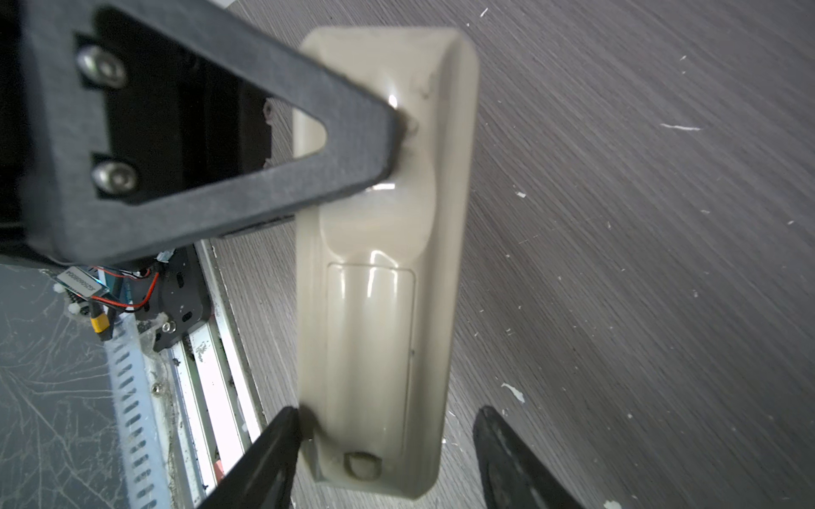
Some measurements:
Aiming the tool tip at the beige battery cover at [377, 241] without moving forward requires 2 millimeters left and 59 millimeters up.
